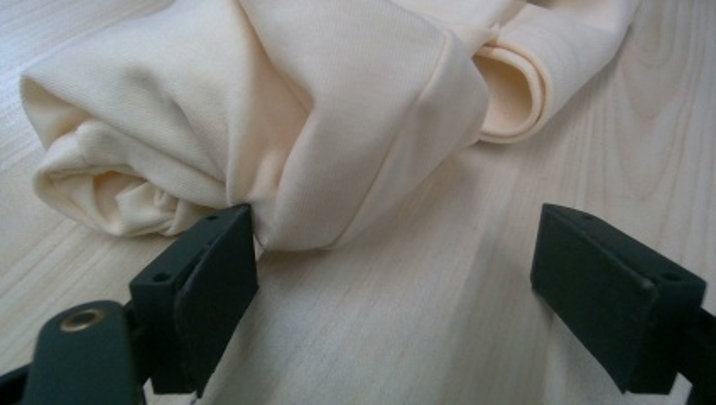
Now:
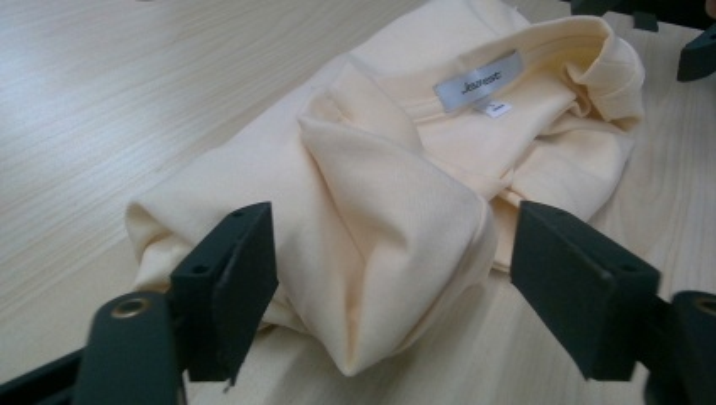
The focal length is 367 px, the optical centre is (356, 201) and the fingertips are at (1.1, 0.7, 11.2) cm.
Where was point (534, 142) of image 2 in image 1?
[523, 2]
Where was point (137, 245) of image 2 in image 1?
[43, 136]
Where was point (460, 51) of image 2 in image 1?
out of view
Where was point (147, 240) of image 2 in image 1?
[57, 130]
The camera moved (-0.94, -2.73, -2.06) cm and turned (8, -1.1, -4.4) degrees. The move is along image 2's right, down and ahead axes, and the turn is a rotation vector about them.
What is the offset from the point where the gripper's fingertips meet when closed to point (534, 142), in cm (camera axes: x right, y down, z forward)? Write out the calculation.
Match in image 1: (523, 2)
Lens distortion: small
Corrected for the turn = (523, 2) rotated by (-8, 1.1, 4.4) degrees = (533, 75)
Parallax in y = 75 − 142 = -67 px
Pixels from centre = 75 − 201 = -126 px
Depth = (focal length × move down − pixels from centre × move ahead) ÷ parallax = (367 × (-2.73) − (-126) × (-2.06)) ÷ (-67) = (-1001.91 − 259.56) ÷ (-67) = -1261.47 ÷ (-67) = 18.8 cm
Right of the camera = (x − centre x) × depth ÷ focal length = (534 − 356) × 18.8 ÷ 367 = 9.1 cm
Down from the camera = (y − centre y) × depth ÷ focal length = (142 − 201) × 18.8 ÷ 367 = -3.0 cm
From the fingertips = (right, down, depth) − fingertips = (9.1, -3.0, 18.8) − (1.1, 0.7, 11.2) = (8.0, -3.7, 7.6) cm
Would the fingertips close on that exact spot? no
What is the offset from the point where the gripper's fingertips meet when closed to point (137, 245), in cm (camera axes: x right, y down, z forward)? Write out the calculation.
Match in image 1: (43, 136)
Lens distortion: small
Corrected for the turn = (43, 136) rotated by (-8, 1.1, 4.4) degrees = (64, 166)
Parallax in y = 166 − 245 = -79 px
Pixels from centre = 166 − 201 = -35 px
Depth = (focal length × move down − pixels from centre × move ahead) ÷ parallax = (367 × (-2.73) − (-35) × (-2.06)) ÷ (-79) = (-1001.91 − 72.1) ÷ (-79) = -1074.01 ÷ (-79) = 13.6 cm
Right of the camera = (x − centre x) × depth ÷ focal length = (137 − 356) × 13.6 ÷ 367 = -8.1 cm
Down from the camera = (y − centre y) × depth ÷ focal length = (245 − 201) × 13.6 ÷ 367 = 1.6 cm
From the fingertips = (right, down, depth) − fingertips = (-8.1, 1.6, 13.6) − (1.1, 0.7, 11.2) = (-9.2, 0.9, 2.4) cm
Would the fingertips close on that exact spot? no
